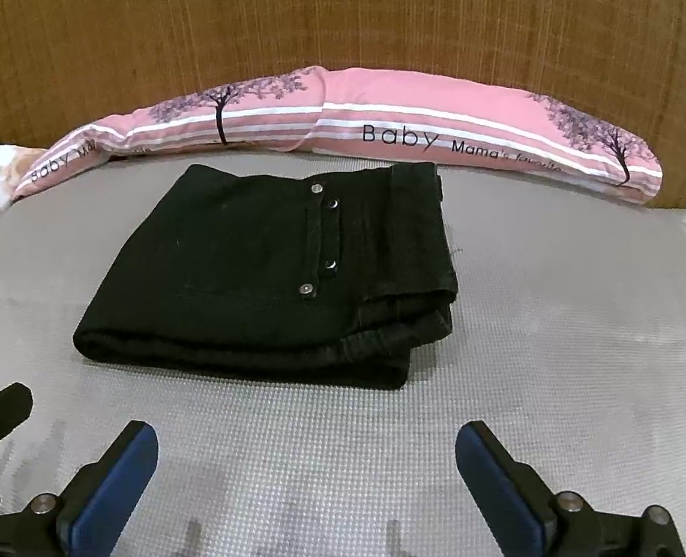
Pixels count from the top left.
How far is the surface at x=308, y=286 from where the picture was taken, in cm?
24.9 cm or so.
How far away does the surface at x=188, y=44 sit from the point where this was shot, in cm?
The depth is 54.3 cm.
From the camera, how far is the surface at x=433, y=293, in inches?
The depth is 8.3 in.
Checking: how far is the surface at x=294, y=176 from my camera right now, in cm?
Somewhere near 43.9 cm.
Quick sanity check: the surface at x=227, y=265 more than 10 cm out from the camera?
Yes
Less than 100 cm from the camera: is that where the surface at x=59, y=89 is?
Yes
